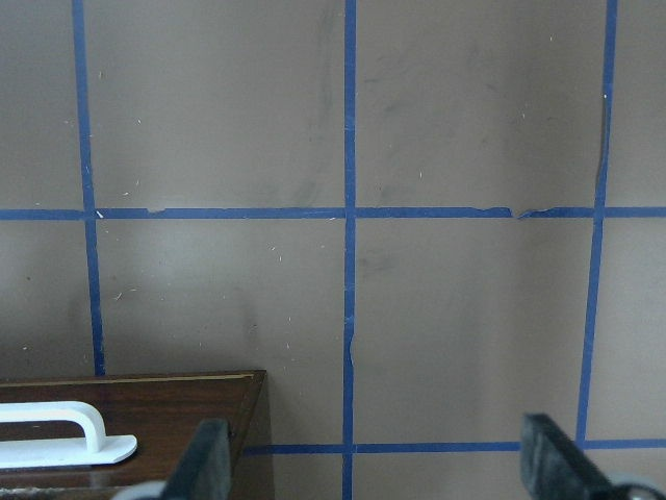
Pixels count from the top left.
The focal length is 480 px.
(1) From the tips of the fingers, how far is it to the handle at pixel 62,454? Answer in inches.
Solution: 11.3 inches.
